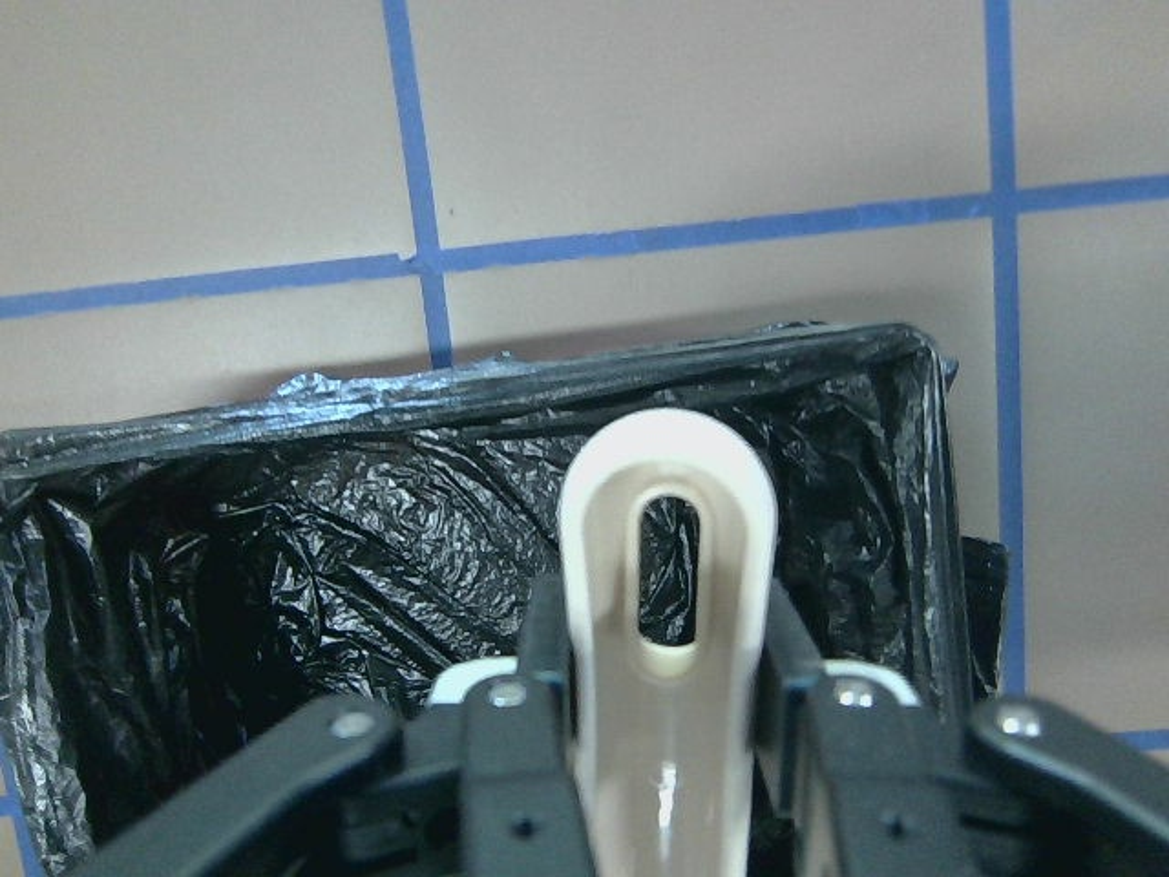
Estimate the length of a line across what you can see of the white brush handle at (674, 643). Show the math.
Real span ≈ 3.0 cm
Edge pixels: (574, 643), (760, 643)
Span in the image = 760 - 574 = 186 px
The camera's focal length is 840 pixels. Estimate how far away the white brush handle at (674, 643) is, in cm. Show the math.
Distance from the camera = focal length · real span / span in the image = 840 · 3.0 / 186 = 13.5 cm
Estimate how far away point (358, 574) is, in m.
0.360
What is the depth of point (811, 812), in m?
0.098
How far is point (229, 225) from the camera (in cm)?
35.9
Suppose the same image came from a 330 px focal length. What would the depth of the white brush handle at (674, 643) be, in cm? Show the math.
Distance from the camera = focal length · real span / span in the image = 330 · 3.0 / 186 = 5.3 cm
